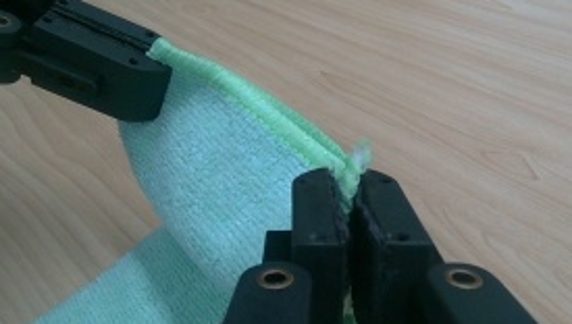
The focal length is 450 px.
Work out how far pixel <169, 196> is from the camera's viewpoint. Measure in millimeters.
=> 130 millimeters.
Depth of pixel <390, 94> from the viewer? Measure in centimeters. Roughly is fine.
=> 29 centimeters.
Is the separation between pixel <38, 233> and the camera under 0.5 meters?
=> Yes.
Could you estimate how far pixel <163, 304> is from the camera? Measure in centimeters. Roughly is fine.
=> 19 centimeters.
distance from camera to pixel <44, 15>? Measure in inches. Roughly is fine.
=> 5 inches.
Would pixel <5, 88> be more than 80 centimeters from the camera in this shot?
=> No.
